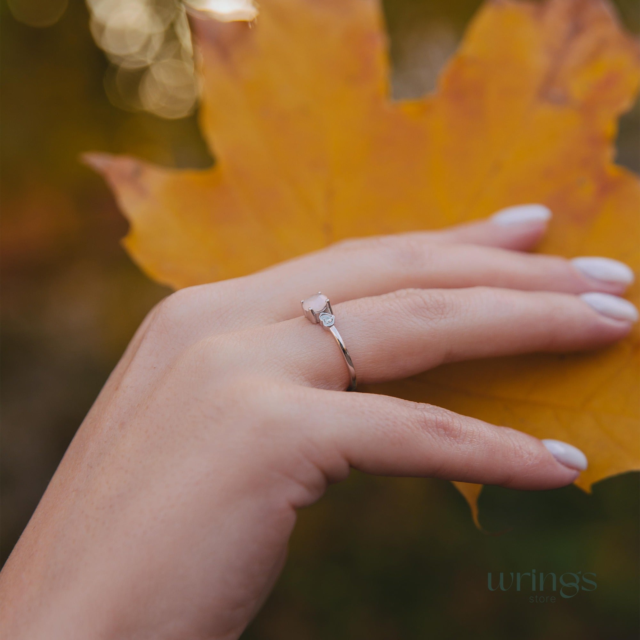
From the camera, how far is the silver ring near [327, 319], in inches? 4.7 in
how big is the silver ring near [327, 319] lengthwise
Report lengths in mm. 21 mm
